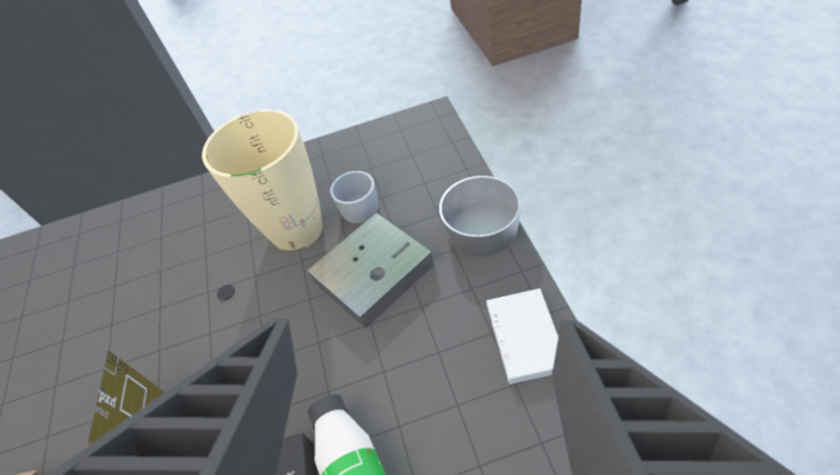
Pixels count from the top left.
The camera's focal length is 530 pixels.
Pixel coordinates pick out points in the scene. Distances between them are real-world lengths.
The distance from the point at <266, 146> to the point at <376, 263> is 168 mm.
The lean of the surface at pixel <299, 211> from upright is 8 deg.
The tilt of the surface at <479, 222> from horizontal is 0 deg.
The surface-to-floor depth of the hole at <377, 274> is 11 mm.
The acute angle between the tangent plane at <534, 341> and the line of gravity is 90 deg.
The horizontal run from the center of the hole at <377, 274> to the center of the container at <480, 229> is 120 mm.
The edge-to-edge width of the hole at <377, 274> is 16 mm.
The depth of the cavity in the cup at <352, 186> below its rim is 33 mm.
